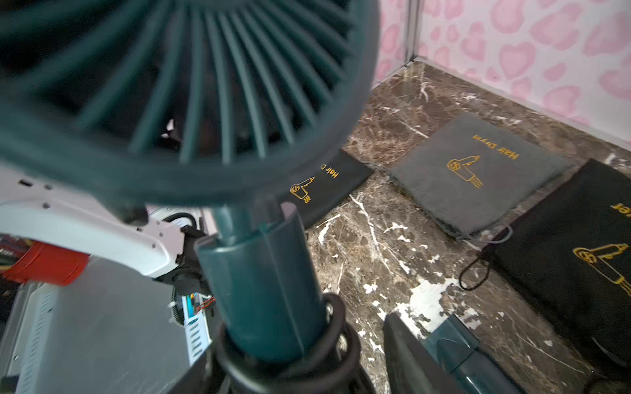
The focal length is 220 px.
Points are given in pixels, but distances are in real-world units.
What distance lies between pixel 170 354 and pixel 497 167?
69.7 cm

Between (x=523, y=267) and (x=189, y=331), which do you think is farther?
(x=189, y=331)

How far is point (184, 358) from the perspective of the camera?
1.309 feet

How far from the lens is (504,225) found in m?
0.375

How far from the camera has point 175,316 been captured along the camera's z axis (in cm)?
43.8

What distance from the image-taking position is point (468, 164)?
0.442 metres

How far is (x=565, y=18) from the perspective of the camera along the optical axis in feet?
1.304

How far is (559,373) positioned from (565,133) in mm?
403

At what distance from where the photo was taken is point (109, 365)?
427 mm

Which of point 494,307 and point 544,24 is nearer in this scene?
point 494,307

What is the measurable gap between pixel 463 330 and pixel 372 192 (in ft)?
0.870

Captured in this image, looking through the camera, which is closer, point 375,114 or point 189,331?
point 189,331

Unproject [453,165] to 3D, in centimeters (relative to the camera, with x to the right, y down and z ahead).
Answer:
(28.5, -6.1, 44.9)

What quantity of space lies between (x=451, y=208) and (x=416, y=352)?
1.312ft

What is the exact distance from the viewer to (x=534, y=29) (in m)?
0.440

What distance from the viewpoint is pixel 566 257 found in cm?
32.5

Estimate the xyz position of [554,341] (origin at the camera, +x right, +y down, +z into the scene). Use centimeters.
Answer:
(31.8, 17.8, 29.0)

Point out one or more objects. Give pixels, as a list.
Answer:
- cord-wound handle (262, 273)
